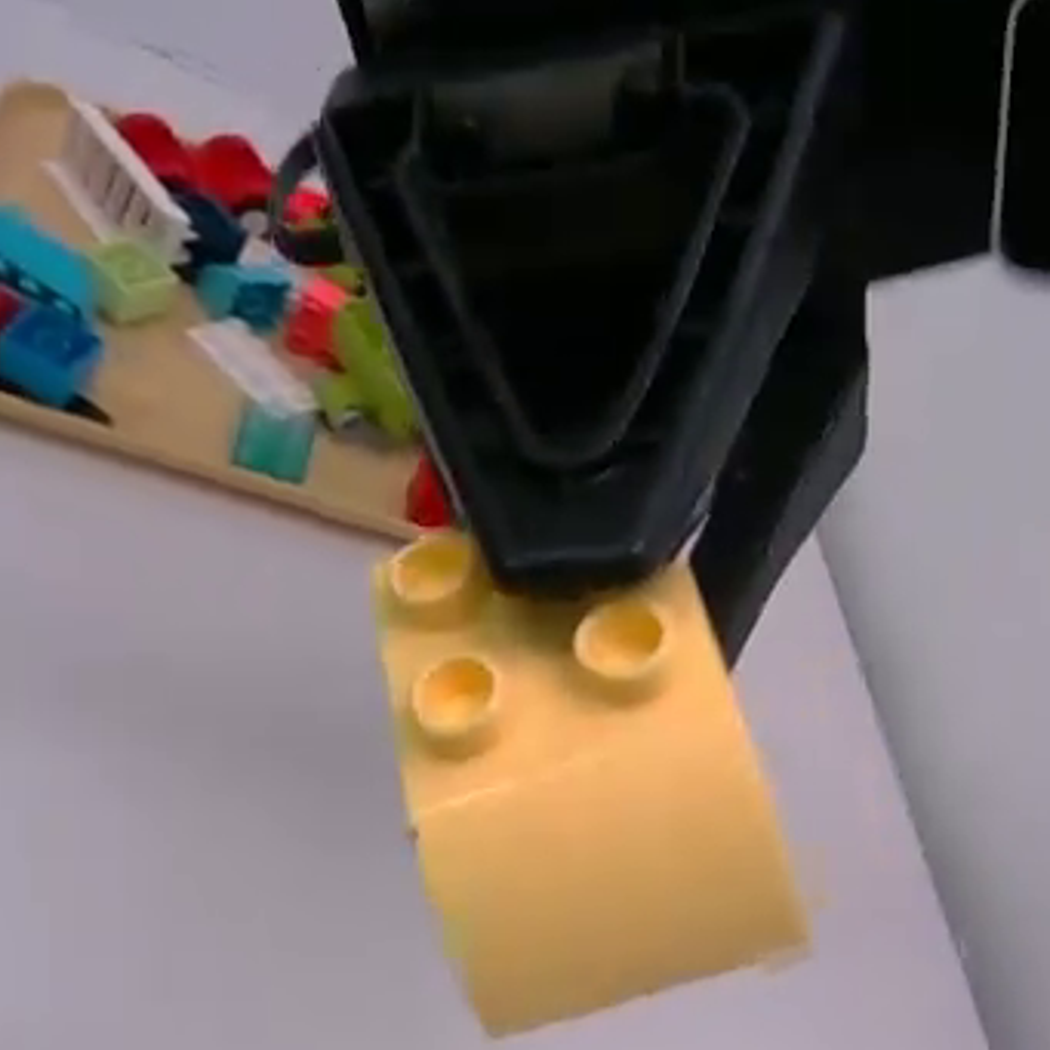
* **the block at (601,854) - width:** 30 millimeters.
